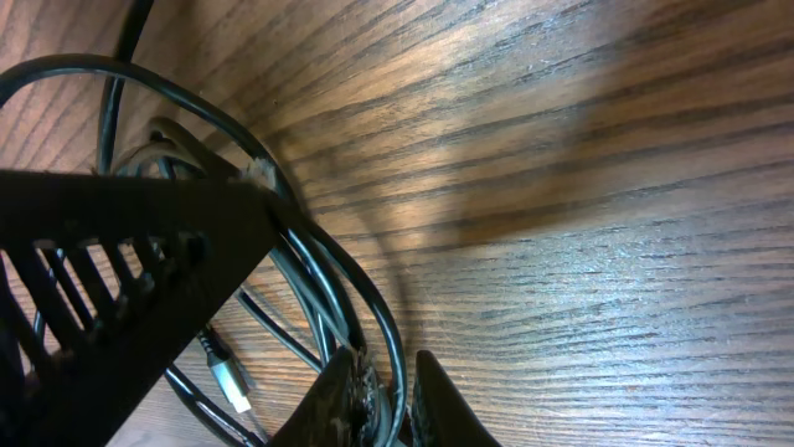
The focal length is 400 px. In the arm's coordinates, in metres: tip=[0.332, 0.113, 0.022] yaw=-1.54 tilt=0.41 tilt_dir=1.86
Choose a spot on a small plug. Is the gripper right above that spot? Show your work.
Small plug: pixel (221, 364)
Going straight down, the gripper lands at: (435, 289)
Gap right in the image ≈ -0.101 m
Gap up in the image ≈ -0.076 m
Image right, in the arm's axes = (cos(yaw), sin(yaw)) = (cos(-1.54), sin(-1.54)) = (0.031, -1.000)
Image up, in the arm's axes = (-sin(yaw), cos(yaw)) = (1.000, 0.031)
Move = gap right × image right + gap up × image up = -0.101 × (0.031, -1.000) + (-0.076) × (1.000, 0.031) = (-0.079, 0.099) m
Target = tip + move = (0.332, 0.113) + (-0.079, 0.099) = (0.253, 0.212) m
Length of the move = √((-0.079)² + 0.099²) = 0.127 m
Lined up (within 0.02 m)? 0.127 ≥ 0.02, so no
